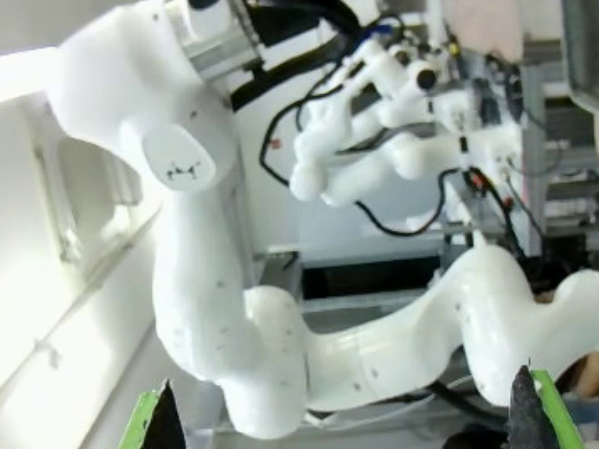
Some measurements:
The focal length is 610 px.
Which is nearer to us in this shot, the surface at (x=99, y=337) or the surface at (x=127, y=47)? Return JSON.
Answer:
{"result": "surface at (x=127, y=47)"}
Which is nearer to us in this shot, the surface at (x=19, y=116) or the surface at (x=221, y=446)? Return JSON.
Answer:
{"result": "surface at (x=19, y=116)"}
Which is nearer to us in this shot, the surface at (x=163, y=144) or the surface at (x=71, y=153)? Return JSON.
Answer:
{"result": "surface at (x=163, y=144)"}
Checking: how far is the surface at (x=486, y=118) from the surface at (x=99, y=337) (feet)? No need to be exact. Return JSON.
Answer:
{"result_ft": 7}
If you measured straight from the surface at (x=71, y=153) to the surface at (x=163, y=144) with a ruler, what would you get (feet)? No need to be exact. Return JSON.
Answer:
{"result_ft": 8}
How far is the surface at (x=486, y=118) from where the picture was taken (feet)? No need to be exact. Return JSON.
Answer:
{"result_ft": 7}
